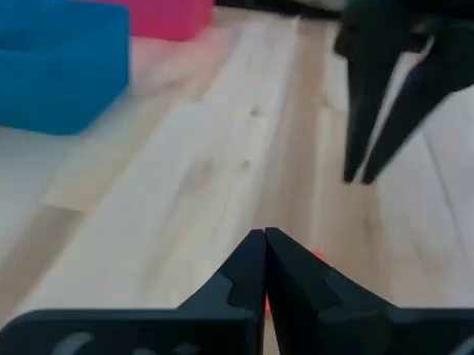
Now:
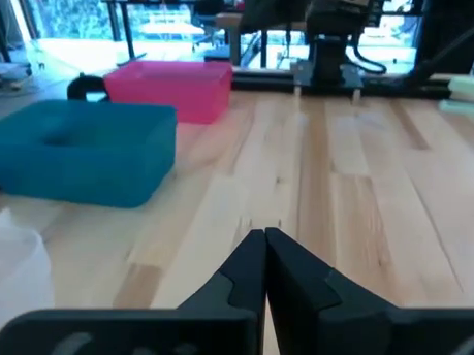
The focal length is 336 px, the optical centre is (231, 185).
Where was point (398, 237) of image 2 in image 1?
[393, 190]
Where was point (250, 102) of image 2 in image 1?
[238, 21]
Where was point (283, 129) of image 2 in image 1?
[271, 53]
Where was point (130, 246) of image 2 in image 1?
[50, 181]
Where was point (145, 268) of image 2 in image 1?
[61, 212]
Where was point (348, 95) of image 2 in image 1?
hidden
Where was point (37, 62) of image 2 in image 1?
out of view
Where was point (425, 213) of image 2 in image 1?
[431, 162]
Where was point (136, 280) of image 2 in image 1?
[47, 225]
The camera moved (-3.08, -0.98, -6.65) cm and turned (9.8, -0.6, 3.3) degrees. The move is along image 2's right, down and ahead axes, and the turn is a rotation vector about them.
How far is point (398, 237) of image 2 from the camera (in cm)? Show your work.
Same point in image 1: (393, 190)
Lens distortion: small
Corrected for the turn = (393, 190) rotated by (-9.8, 0.6, -3.3) degrees = (402, 239)
Parallax in x = 402 − 398 = 4 px, too small to triangulate
Depth by eye ≈ 29.2 cm
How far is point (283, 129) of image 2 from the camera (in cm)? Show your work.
Same point in image 1: (271, 53)
Lens distortion: small
Corrected for the turn = (271, 53) rotated by (-9.8, 0.6, -3.3) degrees = (267, 114)
Parallax in x = 267 − 283 = -16 px
Pixels from centre = 267 − 231 = 36 px
Depth = (focal length × move right − pixels from centre × move ahead) ÷ parallax = (336 × (-3.08) − 36 × (-6.65)) ÷ (-16) = (-1034.88 − (-239.4)) ÷ (-16) = -795.48 ÷ (-16) = 49.7 cm
